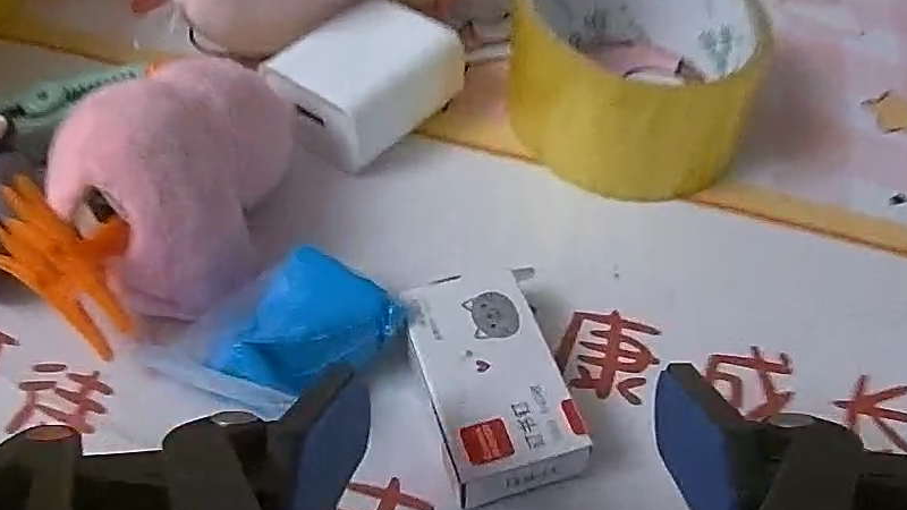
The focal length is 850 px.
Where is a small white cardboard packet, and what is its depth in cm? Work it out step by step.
Pixel: (499, 387)
Edges: (429, 403), (554, 361)
Apparent size = sqrt((554 - 429)^2 + (403 - 361)^2) = 132 px
Physical size ≈ 3.0 cm
Depth = focal length * physical size / apparent size = 850 * 3.0 / 132 = 19.3 cm
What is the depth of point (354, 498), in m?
0.18
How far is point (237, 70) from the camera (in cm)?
22.7
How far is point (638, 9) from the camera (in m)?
0.30
